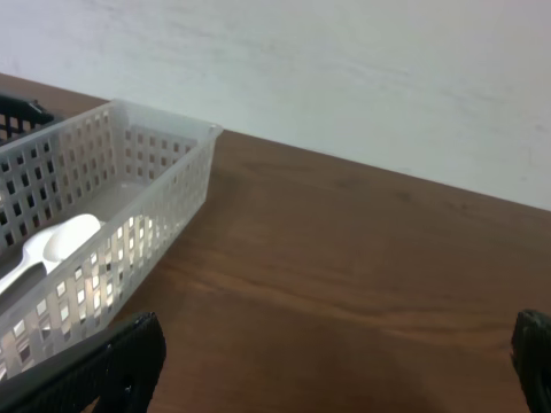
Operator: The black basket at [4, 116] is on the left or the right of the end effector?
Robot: left
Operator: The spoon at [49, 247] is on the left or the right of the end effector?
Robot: left
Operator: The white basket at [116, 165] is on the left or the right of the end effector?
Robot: left
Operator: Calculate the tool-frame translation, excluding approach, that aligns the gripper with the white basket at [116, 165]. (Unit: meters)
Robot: left: 0.241 m / down: 0.061 m
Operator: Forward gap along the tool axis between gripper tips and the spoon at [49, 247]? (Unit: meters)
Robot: around 0.187 m
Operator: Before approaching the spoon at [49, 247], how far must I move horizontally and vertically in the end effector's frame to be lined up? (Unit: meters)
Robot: left: 0.231 m / down: 0.086 m
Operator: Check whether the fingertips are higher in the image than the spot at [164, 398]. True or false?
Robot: true
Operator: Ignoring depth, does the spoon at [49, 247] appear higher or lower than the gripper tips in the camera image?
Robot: higher
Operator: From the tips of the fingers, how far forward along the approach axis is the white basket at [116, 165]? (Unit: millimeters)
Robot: around 321 mm
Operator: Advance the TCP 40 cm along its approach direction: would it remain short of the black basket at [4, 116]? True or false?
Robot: false
